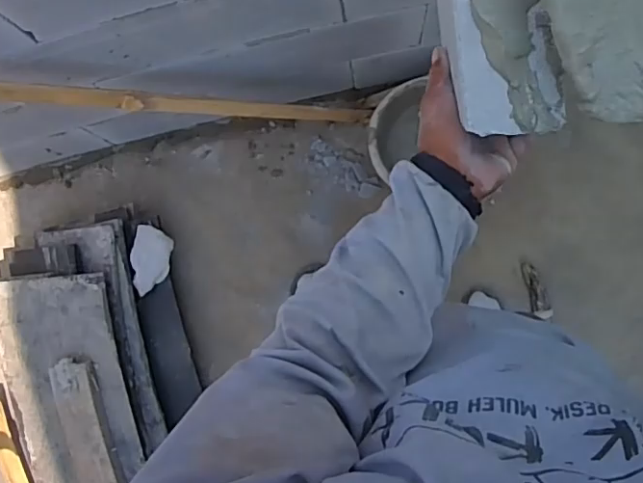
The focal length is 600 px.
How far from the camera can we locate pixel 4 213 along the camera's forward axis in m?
1.46

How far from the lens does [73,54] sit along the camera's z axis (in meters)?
0.85

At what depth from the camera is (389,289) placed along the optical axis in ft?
1.34

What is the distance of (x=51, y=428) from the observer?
117.3cm

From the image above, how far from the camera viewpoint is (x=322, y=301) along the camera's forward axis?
39.7 centimetres

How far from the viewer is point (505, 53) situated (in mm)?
376

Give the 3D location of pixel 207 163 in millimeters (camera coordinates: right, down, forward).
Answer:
(-279, -175, 1407)

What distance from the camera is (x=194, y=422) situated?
0.29 m

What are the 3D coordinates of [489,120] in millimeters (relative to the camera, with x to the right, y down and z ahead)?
(119, -86, 404)

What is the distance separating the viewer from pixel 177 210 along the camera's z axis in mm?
1437

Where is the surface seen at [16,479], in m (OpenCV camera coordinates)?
(-0.871, 0.666, 1.375)

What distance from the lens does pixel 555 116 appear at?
15.49 inches
